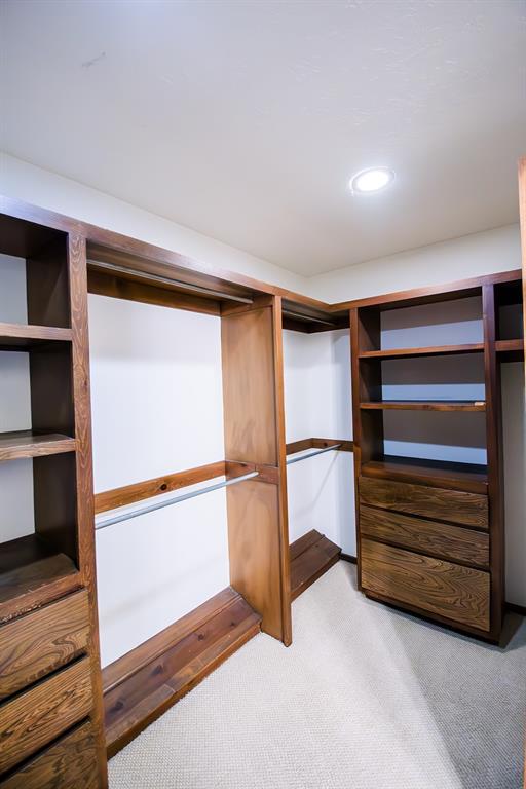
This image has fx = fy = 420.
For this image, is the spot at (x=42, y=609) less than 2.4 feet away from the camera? No
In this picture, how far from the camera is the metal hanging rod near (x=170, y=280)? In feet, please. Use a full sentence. The metal hanging rod near (x=170, y=280) sits 6.2 feet from the camera.
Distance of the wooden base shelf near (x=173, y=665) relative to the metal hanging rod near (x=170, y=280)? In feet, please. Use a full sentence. The vector from the metal hanging rod near (x=170, y=280) to the wooden base shelf near (x=173, y=665) has a length of 5.9 feet.
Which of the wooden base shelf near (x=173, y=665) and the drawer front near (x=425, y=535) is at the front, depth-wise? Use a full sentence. Looking at the wooden base shelf near (x=173, y=665) and the drawer front near (x=425, y=535), what sits nearer the lens is the wooden base shelf.
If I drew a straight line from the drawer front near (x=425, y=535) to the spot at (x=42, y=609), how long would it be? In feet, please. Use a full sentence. The Euclidean distance from the drawer front near (x=425, y=535) to the spot at (x=42, y=609) measures 6.1 feet.
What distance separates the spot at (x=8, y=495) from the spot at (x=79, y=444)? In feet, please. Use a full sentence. A string stretched from the spot at (x=8, y=495) to the spot at (x=79, y=444) would measure 1.4 feet.
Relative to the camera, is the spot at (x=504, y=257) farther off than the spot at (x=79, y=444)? Yes
